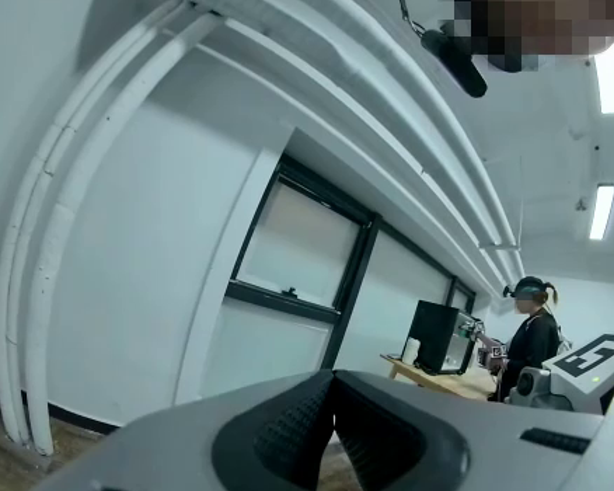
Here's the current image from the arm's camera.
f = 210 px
How far into the scene is the desk, counting from the camera (cm)?
approximately 92 cm
Quick one: how much further out is the spot at 436,264 than the spot at 224,204 (cm)?
approximately 122 cm
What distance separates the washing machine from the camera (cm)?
no washing machine visible
